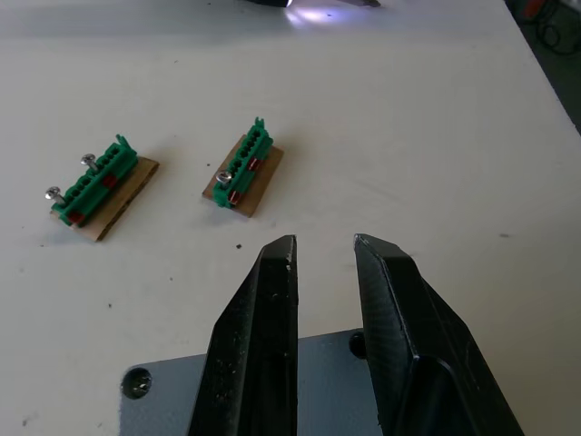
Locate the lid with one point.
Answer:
[299, 391]

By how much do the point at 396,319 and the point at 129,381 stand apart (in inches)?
2.84

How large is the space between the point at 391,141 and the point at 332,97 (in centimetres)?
4.5

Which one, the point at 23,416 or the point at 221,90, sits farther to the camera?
the point at 221,90

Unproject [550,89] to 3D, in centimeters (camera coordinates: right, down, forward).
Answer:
(18.0, -9.0, 24.2)

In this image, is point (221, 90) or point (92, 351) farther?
point (221, 90)

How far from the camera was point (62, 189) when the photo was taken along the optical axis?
0.181 m

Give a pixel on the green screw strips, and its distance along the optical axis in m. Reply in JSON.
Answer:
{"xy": [243, 169], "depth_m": 0.175}

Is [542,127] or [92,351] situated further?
[542,127]

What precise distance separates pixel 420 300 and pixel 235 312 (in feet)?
0.119

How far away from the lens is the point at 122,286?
0.526ft

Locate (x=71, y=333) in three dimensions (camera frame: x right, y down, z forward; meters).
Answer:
(-0.092, 0.048, 0.149)

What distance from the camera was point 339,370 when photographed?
94 mm

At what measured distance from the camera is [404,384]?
6.5cm

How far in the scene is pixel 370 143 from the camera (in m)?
0.206

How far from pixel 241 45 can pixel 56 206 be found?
150mm

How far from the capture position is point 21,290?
15.6 centimetres

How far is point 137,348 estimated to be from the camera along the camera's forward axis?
0.487ft

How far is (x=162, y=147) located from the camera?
7.76 inches
